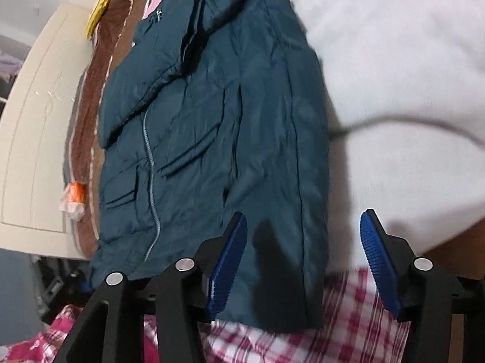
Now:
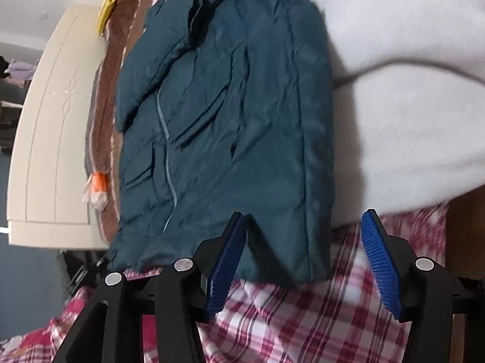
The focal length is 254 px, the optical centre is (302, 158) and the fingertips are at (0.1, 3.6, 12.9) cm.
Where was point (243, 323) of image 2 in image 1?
[238, 354]
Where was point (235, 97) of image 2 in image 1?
[227, 138]
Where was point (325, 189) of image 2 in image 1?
[322, 254]
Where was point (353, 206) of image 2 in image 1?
[341, 258]
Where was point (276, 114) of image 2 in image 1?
[272, 167]
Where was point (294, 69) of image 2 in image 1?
[292, 125]
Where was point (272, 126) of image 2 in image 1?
[267, 178]
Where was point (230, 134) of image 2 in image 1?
[221, 176]
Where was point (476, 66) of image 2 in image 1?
[464, 123]
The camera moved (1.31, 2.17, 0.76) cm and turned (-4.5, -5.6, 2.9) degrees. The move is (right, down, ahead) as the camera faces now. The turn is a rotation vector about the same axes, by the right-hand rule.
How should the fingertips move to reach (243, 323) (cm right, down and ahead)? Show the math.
Same point in image 1: (238, 354)
Lens distortion: too large to triangulate
Depth by eye ≈ 11.2 cm
Right of the camera ≈ -3.2 cm
Down from the camera ≈ 8.9 cm
From the fingertips = (right, down, depth) − fingertips = (-3.2, 8.9, 11.2) − (0.1, 3.6, 12.9) = (-3.3, 5.3, -1.7) cm
Between the fingers? no
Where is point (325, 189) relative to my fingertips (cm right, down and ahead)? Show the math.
Same point in image 1: (322, 254)
Lens distortion: too large to triangulate
Depth by eye ≈ 12.6 cm
Right of the camera = (x − centre x) × depth ÷ focal length = (325 − 302) × 12.6 ÷ 254 = 1.1 cm
Down from the camera = (y − centre y) × depth ÷ focal length = (189 − 158) × 12.6 ÷ 254 = 1.5 cm
From the fingertips = (right, down, depth) − fingertips = (1.1, 1.5, 12.6) − (0.1, 3.6, 12.9) = (1.0, -2.1, -0.3) cm
Between the fingers? no
